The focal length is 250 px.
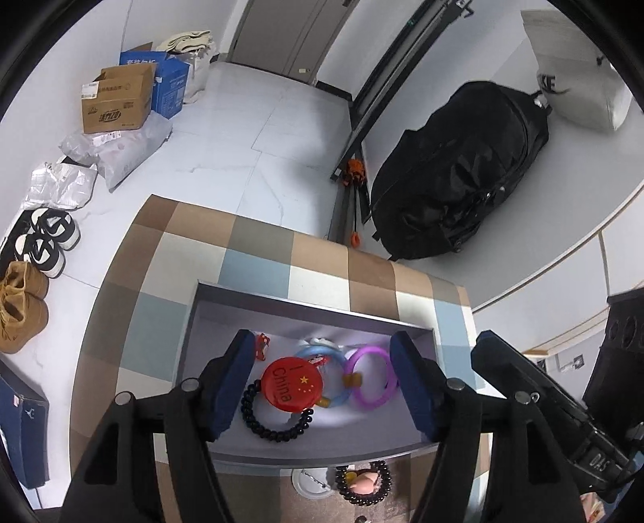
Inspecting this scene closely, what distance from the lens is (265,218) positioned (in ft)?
2.653

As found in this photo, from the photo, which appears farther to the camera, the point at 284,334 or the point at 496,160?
the point at 496,160

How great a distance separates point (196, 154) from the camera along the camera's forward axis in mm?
820

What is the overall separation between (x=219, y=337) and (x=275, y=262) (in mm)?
90

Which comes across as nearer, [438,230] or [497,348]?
[497,348]

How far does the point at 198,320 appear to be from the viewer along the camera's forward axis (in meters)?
0.171

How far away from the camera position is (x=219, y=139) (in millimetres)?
916

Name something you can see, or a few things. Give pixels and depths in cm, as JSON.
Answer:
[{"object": "tray", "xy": [281, 305], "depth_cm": 15.0}]

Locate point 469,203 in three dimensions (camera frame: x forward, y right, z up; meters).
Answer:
(0.372, 0.264, 0.126)

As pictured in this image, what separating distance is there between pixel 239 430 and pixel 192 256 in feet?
0.483

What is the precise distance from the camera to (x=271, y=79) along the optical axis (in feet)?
5.023

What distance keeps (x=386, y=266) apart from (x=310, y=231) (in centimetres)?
59.7

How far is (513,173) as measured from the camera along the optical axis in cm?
29.3

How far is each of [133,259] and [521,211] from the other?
0.580 metres

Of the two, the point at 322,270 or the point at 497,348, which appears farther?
the point at 322,270

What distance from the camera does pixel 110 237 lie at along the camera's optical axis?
0.532 m

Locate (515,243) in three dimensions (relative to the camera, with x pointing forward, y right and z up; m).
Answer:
(0.355, 0.362, 0.058)

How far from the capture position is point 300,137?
1169mm
